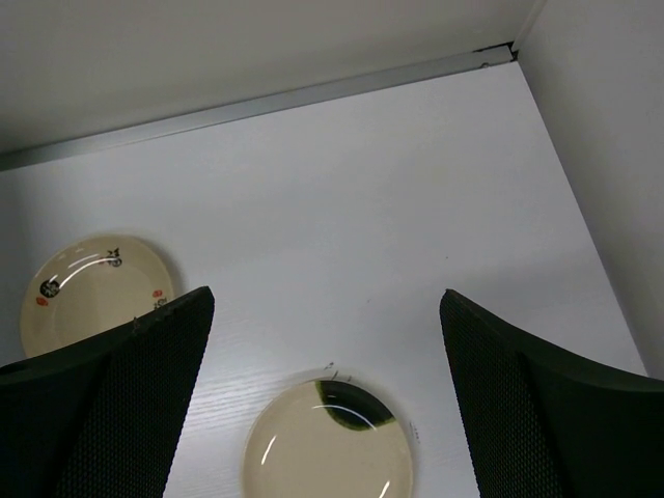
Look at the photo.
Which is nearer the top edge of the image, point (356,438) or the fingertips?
the fingertips
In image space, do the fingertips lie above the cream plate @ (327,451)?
yes
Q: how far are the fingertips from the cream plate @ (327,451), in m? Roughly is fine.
0.28 meters
